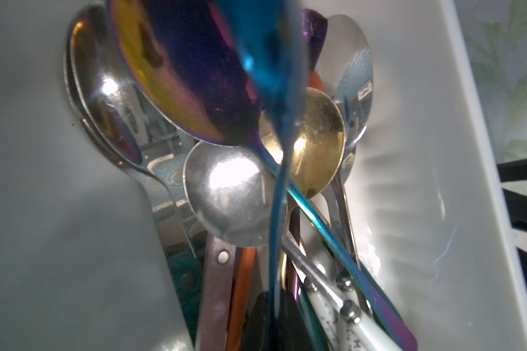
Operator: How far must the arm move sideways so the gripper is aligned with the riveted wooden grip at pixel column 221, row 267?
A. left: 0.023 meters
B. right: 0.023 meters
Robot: A
